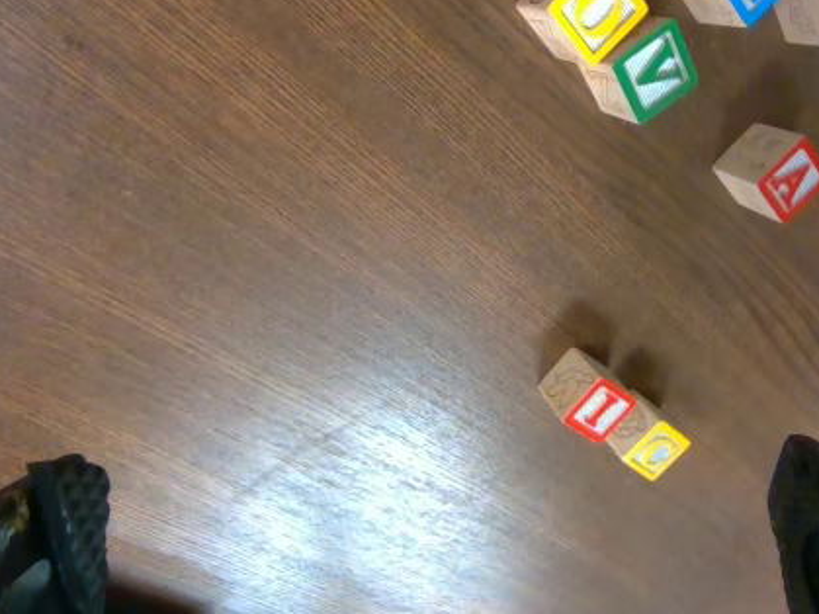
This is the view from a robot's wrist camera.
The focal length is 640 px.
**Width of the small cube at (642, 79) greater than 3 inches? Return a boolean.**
False

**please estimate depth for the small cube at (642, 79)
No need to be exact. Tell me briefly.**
From the viewpoint of this photo, the small cube at (642, 79) is 10 inches away.

